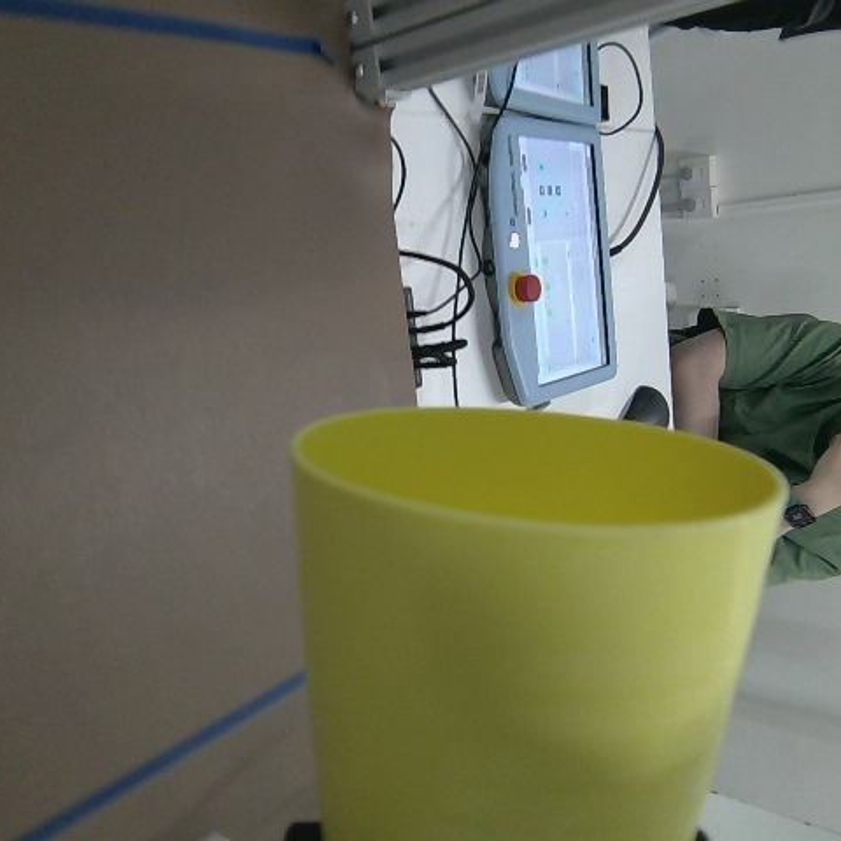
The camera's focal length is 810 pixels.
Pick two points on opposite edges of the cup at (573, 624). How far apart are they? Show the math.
True size ≈ 7.7 cm
Opposite edges: (305, 624), (752, 624)
Size in the image = 752 - 305 = 447 px
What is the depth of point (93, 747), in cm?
41.6
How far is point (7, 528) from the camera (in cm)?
37.9
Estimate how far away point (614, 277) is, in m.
1.06
